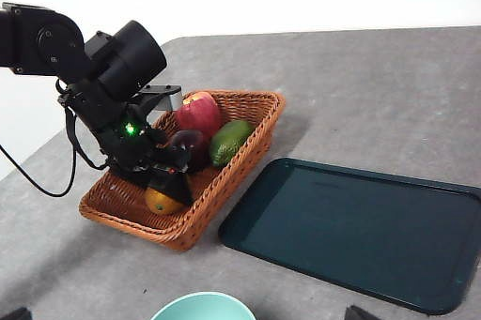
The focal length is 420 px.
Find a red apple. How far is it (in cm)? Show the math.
Position in the image: (197, 114)
Edge pixels: (187, 128), (214, 101)
Apparent span = √((214 − 187)² + (128 − 101)²) = 38 px
True span ≈ 5.8 cm
Depth = focal length × true span / apparent span = 420 × 5.8 / 38 = 64.1 cm
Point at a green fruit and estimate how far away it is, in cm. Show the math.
Position in the image: (229, 139)
Edge pixels: (211, 160), (244, 121)
Apparent span = √((244 − 211)² + (160 − 121)²) = 51 px
True span ≈ 7.2 cm
Depth = focal length × true span / apparent span = 420 × 7.2 / 51 = 59.3 cm
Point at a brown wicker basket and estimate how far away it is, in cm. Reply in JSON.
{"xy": [115, 203], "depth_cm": 61.6}
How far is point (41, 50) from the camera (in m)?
0.405
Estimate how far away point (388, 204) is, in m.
0.479
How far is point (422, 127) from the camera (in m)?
0.550
